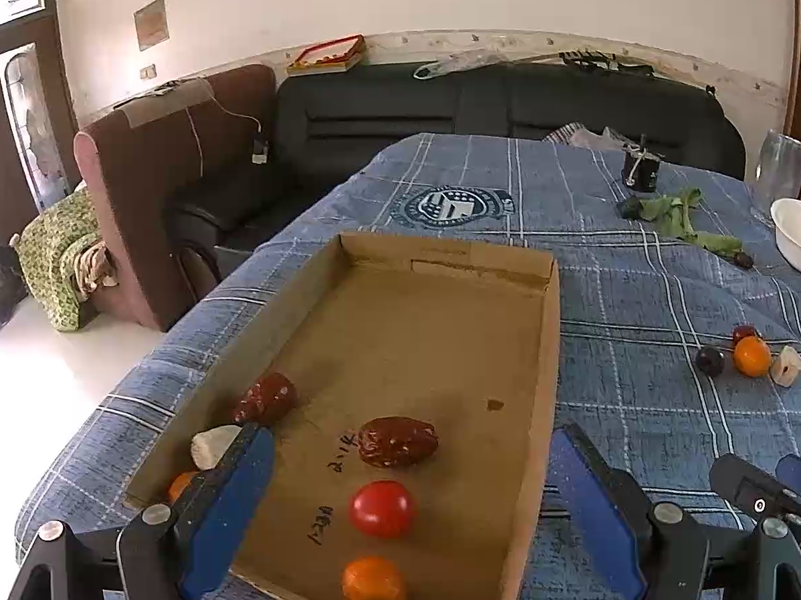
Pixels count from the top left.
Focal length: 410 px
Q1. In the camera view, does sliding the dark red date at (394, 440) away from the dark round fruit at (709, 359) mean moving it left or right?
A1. Left

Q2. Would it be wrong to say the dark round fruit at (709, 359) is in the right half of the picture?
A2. No

